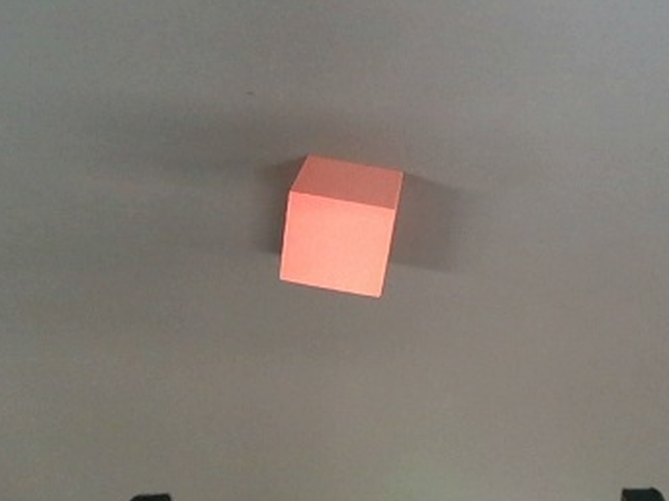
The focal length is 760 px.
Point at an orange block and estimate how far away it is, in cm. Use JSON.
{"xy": [341, 204], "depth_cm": 43.4}
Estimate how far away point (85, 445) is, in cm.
60.0
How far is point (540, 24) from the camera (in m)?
0.444
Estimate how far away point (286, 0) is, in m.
0.441
